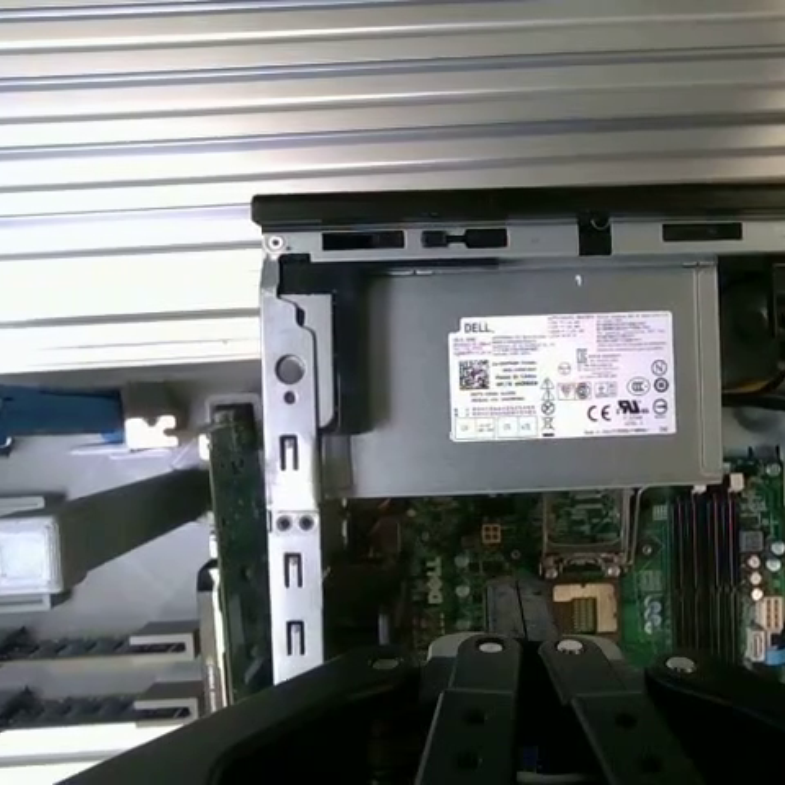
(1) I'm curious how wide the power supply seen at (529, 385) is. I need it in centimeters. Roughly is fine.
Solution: 8cm
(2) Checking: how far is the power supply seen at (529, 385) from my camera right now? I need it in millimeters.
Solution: 223mm
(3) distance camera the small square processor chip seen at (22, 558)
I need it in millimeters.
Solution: 233mm
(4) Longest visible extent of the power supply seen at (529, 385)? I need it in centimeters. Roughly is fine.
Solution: 12cm
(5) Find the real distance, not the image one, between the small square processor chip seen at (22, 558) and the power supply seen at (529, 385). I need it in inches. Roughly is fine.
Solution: 8in
